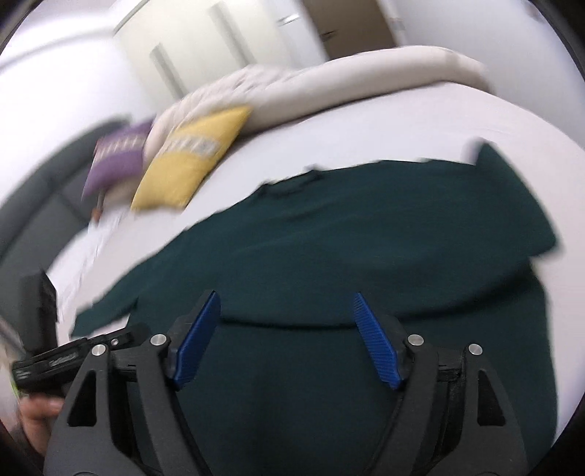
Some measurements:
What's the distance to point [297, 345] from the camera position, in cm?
13.5 cm

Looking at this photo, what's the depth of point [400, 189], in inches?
7.6 in

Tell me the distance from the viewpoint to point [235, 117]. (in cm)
63.0 cm

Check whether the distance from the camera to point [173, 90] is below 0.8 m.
no

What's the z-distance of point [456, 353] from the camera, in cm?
6.0 cm

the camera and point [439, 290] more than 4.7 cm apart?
yes

